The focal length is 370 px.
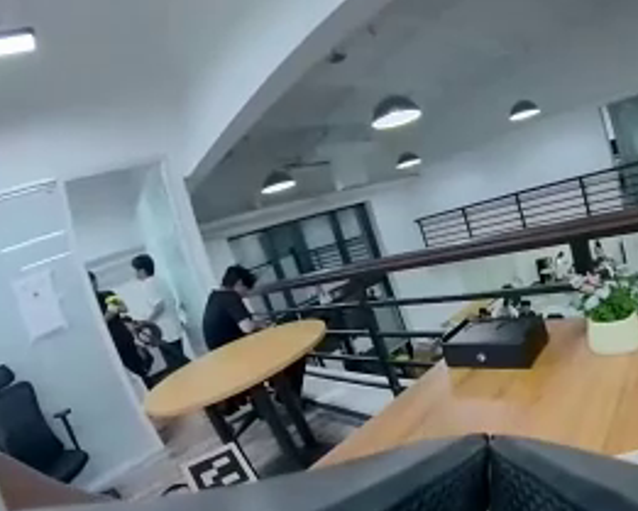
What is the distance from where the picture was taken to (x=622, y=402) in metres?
0.452

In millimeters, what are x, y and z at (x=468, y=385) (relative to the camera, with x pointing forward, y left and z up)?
(782, -325, -308)

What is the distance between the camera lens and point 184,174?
148.69 inches

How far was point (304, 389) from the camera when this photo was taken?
3009 millimetres

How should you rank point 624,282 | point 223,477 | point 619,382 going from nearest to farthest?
point 223,477
point 619,382
point 624,282

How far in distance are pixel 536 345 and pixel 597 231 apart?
485 mm

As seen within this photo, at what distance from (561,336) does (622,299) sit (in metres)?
0.239

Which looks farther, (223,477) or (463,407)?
(463,407)

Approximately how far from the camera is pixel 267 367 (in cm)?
165.2

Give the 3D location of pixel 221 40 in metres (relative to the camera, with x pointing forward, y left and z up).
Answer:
(2.672, 0.806, 1.519)

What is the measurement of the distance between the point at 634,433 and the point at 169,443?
3.836m

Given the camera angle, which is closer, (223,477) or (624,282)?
(223,477)

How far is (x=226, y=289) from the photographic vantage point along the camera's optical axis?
111.14 inches

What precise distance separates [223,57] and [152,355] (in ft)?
14.480

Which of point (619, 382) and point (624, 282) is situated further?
point (624, 282)

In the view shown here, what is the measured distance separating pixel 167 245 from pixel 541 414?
4178 mm

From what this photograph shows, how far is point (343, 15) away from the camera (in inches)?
63.78

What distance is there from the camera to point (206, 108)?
3.080m

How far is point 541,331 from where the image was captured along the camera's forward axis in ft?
2.533

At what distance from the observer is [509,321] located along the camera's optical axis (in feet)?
2.749

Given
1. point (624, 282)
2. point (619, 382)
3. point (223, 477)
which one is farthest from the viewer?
point (624, 282)

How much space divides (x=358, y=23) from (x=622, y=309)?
1745 mm

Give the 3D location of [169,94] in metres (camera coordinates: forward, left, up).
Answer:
(3.729, 1.544, 1.527)
